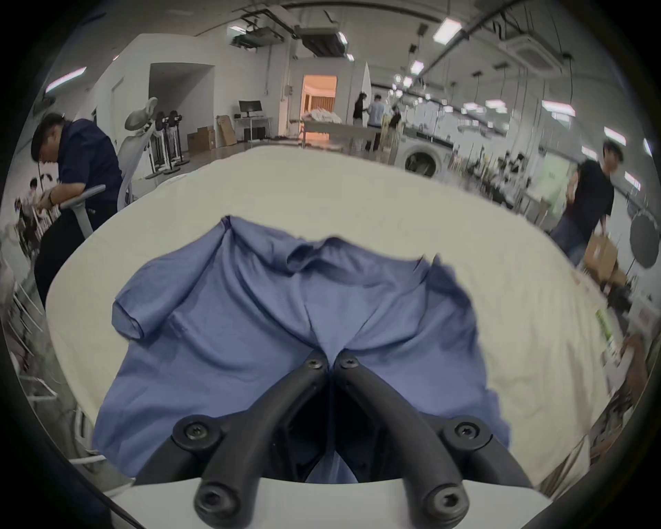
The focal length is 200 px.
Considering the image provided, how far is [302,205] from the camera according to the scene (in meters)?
0.390

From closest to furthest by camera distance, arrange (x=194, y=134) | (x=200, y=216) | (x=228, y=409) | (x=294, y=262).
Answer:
(x=228, y=409)
(x=294, y=262)
(x=200, y=216)
(x=194, y=134)

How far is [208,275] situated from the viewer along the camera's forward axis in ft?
0.702

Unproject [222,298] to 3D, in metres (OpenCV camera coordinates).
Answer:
(-0.121, 0.037, 0.194)

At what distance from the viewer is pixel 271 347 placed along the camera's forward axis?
0.556 feet

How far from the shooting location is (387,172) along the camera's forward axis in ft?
2.493

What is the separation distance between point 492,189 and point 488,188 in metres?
0.396

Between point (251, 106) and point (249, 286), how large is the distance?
624.6cm

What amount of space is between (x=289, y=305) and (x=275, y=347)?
4.6cm

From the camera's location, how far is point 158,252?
0.229m

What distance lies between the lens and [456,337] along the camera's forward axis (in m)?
0.180

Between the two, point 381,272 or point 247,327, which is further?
point 381,272

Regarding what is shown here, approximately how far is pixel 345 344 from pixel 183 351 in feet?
0.522

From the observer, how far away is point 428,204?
531 mm

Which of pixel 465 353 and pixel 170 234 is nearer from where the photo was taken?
pixel 465 353

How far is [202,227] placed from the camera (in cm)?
28.9

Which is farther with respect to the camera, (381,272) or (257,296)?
(381,272)

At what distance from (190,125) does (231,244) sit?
6183 mm

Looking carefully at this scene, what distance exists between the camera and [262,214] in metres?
0.343

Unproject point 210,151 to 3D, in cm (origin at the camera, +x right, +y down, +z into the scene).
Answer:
(-300.0, -283.5, 371.6)

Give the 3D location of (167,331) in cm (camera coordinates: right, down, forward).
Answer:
(-17.4, 7.0, 15.1)

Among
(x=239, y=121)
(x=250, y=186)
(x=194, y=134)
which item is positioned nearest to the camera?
(x=250, y=186)

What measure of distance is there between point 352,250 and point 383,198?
29.7 centimetres
